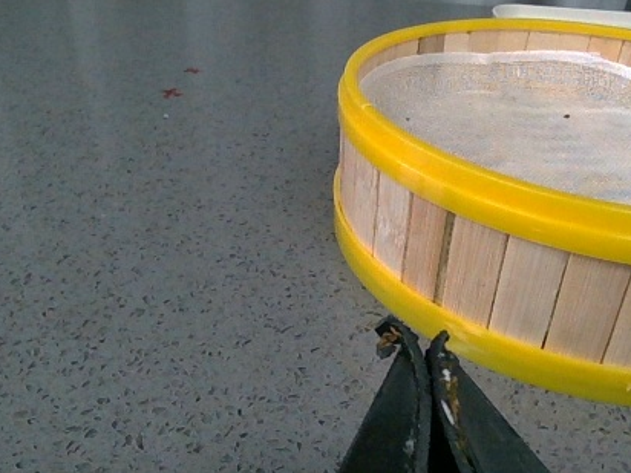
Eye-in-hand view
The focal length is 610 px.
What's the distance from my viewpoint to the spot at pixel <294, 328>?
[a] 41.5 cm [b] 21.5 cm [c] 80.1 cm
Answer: b
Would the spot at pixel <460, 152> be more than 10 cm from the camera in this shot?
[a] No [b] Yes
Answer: b
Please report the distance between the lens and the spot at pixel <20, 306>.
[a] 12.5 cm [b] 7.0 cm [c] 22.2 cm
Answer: c
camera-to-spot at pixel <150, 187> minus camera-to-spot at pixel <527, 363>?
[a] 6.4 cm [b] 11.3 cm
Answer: b
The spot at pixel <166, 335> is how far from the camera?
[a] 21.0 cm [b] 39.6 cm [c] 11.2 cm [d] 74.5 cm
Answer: a
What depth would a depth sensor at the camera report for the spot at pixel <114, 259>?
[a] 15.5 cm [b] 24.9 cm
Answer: b
